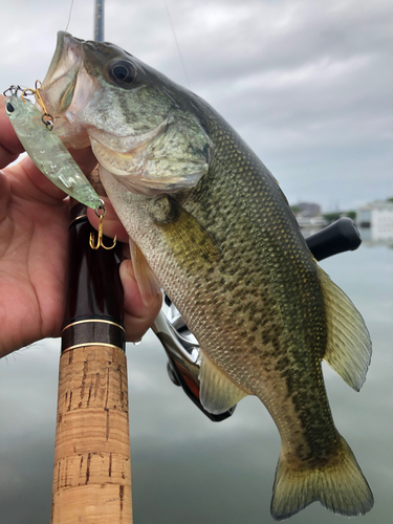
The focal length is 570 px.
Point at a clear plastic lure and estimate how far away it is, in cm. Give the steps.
Location: (48, 151)
Opposite edges: (7, 97), (94, 209)
Size in pixels = √((94 - 7)² + (209 - 97)²) = 142 px
Physical size ≈ 5.0 cm
Depth = focal length × physical size / size in pixels = 570 × 5.0 / 142 = 20.1 cm
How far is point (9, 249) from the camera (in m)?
0.262
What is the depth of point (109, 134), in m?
0.219
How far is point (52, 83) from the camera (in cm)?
20.8
